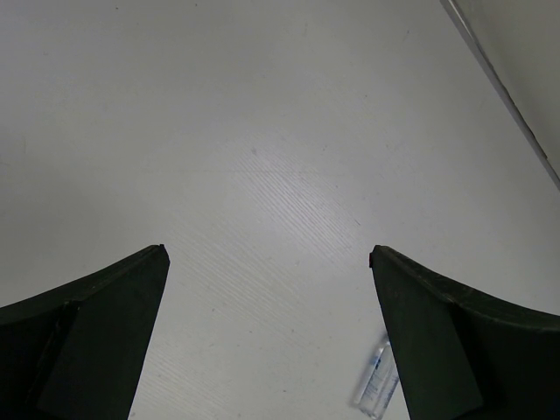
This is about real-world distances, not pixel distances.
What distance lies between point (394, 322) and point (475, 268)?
43.8 centimetres

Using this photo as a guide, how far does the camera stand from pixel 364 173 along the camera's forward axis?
0.41 m

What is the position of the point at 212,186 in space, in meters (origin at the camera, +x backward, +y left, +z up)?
(-0.345, 0.071, 0.028)

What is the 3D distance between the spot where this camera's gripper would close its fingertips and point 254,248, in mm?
222

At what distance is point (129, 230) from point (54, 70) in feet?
0.49

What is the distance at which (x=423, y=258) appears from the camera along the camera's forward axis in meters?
0.45

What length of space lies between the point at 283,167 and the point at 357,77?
13.6cm

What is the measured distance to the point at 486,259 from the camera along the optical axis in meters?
0.49

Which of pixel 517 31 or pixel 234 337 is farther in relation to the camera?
pixel 517 31

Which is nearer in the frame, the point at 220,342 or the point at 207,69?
the point at 207,69

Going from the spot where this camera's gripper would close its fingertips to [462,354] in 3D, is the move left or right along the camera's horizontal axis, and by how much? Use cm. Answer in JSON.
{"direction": "right", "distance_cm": 4.6}

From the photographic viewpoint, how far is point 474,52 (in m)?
0.45

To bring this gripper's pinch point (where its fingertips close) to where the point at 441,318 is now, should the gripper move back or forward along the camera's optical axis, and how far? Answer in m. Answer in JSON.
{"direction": "back", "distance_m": 0.063}

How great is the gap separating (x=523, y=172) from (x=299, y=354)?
0.42 metres

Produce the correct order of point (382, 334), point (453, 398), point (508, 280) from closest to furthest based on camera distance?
point (453, 398) < point (382, 334) < point (508, 280)

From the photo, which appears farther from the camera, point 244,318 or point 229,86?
point 244,318

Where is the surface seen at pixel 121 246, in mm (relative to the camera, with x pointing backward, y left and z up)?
(-322, 152, -30)

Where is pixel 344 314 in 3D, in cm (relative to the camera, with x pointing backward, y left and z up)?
(-41.9, -7.6, -12.2)

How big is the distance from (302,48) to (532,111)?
13.95 inches

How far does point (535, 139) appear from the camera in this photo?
504 mm

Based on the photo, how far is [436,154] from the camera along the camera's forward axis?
1.446 ft

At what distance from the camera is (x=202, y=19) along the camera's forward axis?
1.065ft

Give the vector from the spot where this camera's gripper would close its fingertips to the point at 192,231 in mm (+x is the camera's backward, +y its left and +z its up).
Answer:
(-194, 85, 0)

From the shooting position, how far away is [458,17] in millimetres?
430

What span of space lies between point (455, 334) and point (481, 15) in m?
0.49

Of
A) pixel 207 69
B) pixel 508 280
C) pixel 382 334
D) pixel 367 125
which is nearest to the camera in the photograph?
pixel 207 69

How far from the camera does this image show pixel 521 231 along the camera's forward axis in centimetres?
51.3
